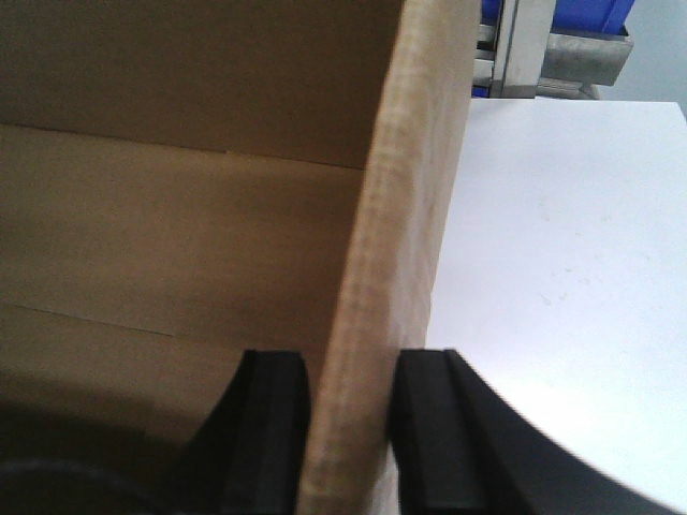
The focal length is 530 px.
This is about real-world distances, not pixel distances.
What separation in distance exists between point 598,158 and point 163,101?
0.549 m

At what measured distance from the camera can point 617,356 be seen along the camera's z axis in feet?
1.580

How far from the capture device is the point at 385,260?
3.59 inches

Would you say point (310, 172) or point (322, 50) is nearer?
point (322, 50)

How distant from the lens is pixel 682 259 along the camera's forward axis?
552 millimetres

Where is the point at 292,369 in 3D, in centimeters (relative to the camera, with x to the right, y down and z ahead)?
(-1.0, 2.5, 10.0)

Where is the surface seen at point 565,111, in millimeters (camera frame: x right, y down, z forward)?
(306, -178, 731)

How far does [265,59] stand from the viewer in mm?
259

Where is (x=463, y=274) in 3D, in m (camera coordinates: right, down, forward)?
(0.126, 0.036, 0.555)

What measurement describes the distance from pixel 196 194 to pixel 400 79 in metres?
0.287

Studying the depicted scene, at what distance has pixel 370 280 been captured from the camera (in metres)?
0.089

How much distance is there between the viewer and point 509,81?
770 mm

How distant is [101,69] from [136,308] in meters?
0.147

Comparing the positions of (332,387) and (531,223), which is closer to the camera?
(332,387)

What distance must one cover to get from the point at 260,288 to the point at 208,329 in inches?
1.62

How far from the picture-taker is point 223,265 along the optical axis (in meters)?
0.348

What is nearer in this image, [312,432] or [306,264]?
[312,432]

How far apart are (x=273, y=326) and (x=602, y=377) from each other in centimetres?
31.3

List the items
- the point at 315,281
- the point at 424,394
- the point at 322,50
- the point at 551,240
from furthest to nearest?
1. the point at 551,240
2. the point at 315,281
3. the point at 322,50
4. the point at 424,394

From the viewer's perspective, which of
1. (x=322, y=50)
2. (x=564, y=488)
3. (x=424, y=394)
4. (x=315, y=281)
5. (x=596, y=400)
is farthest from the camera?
(x=596, y=400)

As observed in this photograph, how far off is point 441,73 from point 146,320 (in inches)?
11.16

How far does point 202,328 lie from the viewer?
333mm

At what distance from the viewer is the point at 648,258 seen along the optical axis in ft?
1.821
